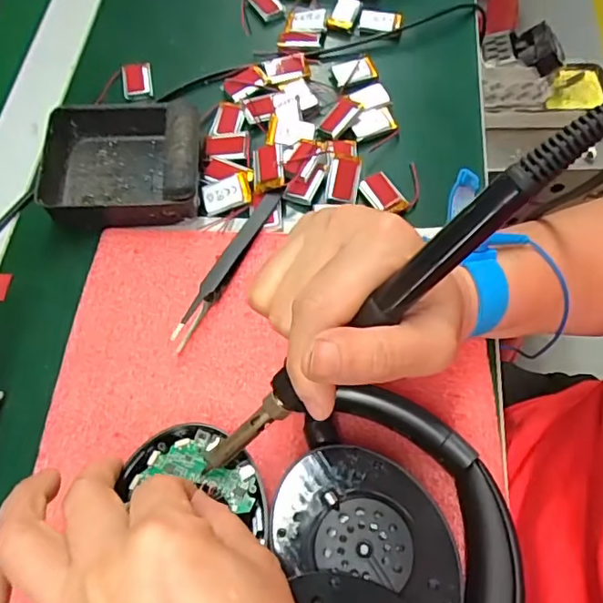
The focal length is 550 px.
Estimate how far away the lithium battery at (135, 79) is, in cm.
40.5
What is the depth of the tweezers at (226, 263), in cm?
32.4
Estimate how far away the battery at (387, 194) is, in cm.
35.2
